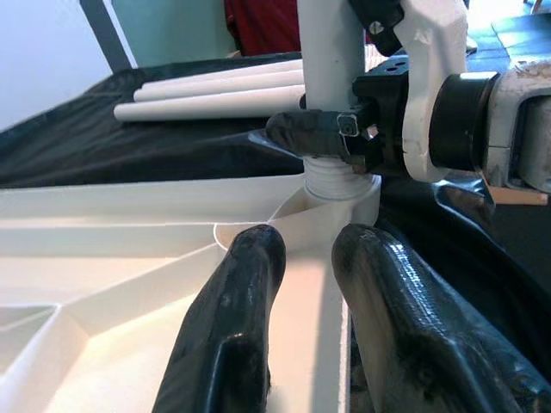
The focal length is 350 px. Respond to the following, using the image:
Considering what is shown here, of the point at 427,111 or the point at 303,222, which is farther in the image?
the point at 303,222

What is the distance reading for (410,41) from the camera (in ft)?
0.517

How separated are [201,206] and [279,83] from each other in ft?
0.643

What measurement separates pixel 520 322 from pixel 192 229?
20.5 centimetres

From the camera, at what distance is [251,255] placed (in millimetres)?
81

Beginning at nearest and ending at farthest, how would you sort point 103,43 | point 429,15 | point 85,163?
point 429,15 < point 85,163 < point 103,43

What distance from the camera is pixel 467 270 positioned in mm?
214

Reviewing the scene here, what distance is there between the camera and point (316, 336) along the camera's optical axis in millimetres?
177

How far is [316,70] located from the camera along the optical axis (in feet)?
0.639

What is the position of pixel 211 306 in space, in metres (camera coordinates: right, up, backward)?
(-0.013, -0.018, -0.065)

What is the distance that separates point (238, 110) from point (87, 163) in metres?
0.193

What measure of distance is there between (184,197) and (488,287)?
0.227 meters

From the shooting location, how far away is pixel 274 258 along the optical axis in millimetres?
90

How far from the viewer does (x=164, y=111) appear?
47.2 cm

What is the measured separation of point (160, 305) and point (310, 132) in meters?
0.139

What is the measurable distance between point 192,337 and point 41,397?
177 mm

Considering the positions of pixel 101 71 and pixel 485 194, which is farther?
pixel 101 71

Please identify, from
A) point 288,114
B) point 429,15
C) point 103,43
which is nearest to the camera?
point 429,15

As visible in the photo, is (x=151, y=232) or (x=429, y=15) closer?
(x=429, y=15)

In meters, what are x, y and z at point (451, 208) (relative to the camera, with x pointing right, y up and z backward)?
(0.113, 0.000, -0.232)

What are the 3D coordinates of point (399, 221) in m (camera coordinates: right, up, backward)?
(0.084, -0.009, -0.245)

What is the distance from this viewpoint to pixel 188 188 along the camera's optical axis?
0.289 metres

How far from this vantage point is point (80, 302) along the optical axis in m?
0.205
